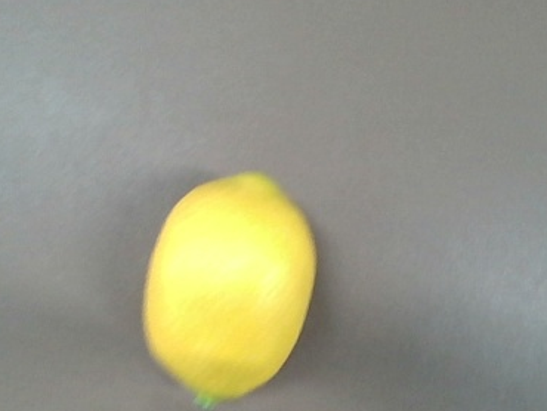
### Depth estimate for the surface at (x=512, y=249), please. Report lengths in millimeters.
263 millimeters

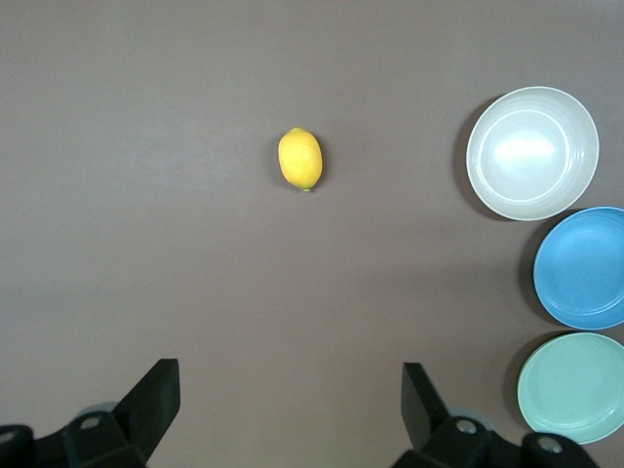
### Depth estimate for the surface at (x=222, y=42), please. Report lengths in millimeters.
567 millimeters

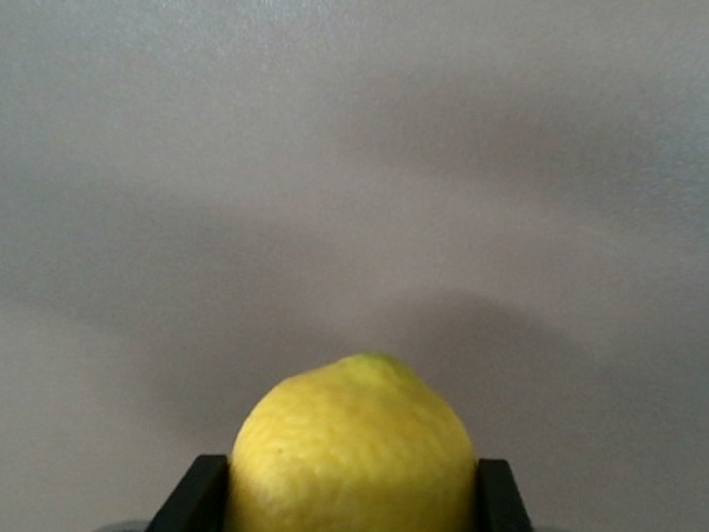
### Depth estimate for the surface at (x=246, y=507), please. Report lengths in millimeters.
136 millimeters

